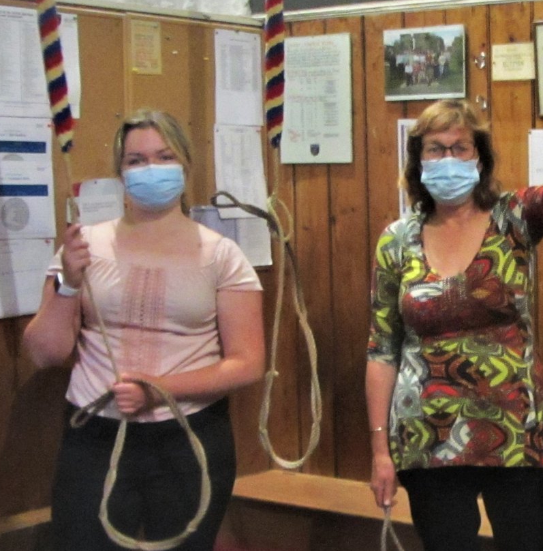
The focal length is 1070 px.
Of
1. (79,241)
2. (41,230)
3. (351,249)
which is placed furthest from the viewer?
(351,249)

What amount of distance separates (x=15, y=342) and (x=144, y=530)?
0.68m

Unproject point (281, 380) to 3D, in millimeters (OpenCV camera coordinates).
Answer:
(29, 310, 3172)

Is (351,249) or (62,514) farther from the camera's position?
(351,249)

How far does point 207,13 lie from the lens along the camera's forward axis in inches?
116

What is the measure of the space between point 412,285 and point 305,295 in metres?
1.15

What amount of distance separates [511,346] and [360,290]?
1100 mm

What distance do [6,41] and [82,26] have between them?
0.23 m

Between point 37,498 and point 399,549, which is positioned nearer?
point 399,549

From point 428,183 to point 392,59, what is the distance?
977 millimetres

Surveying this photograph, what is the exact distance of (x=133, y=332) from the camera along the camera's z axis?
203cm

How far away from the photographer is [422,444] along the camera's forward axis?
1.96m

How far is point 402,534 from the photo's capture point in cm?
274

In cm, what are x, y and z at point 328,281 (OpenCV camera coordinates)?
(16, 2, 309)

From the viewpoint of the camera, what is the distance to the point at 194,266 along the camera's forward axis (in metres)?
2.06

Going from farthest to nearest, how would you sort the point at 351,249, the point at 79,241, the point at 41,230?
1. the point at 351,249
2. the point at 41,230
3. the point at 79,241

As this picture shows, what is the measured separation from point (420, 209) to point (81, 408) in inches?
29.9

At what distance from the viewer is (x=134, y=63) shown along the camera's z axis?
9.04 ft

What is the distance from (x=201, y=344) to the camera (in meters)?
2.07

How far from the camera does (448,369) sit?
1963 mm

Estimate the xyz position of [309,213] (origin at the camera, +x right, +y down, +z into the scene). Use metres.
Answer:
(0.11, -0.18, 3.10)

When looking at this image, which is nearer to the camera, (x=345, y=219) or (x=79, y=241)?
(x=79, y=241)

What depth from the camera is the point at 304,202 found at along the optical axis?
3.10 metres
